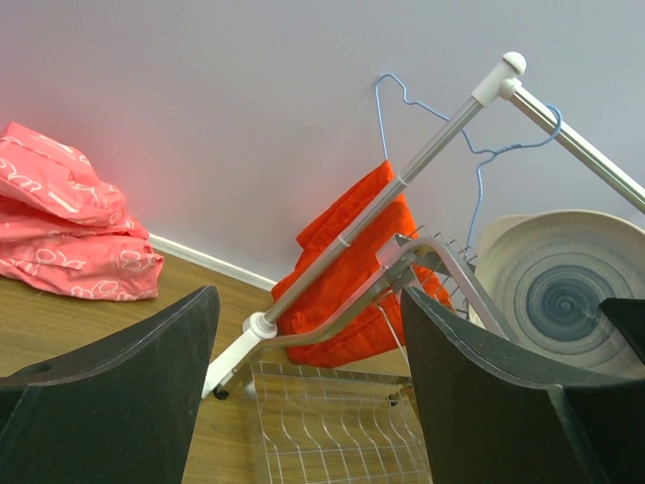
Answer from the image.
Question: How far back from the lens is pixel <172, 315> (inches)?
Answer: 4.4 in

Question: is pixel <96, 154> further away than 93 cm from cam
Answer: no

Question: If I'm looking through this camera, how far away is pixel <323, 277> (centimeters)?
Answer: 64.1 cm

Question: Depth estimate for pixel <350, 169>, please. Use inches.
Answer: 28.0 in

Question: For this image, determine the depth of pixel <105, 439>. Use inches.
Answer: 2.9 in

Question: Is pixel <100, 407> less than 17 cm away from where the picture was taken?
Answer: yes

